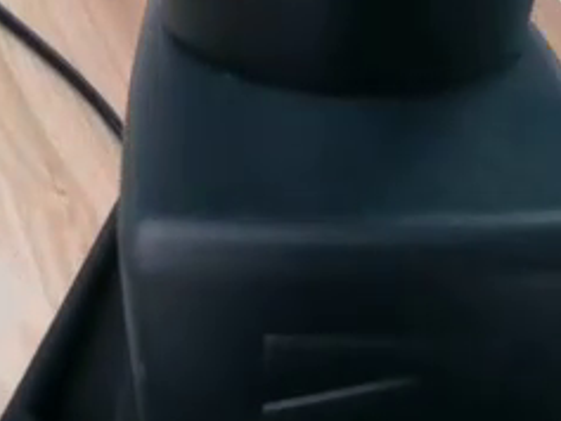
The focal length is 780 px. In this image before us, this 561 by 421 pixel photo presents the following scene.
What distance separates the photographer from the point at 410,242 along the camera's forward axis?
5.3cm

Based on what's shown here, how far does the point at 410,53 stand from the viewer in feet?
0.200

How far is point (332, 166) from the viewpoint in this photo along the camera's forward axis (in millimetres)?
57

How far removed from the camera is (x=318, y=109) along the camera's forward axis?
6.2 centimetres

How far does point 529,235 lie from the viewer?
0.055m

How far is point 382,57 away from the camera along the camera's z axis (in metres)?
0.061

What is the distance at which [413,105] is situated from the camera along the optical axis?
0.062 m
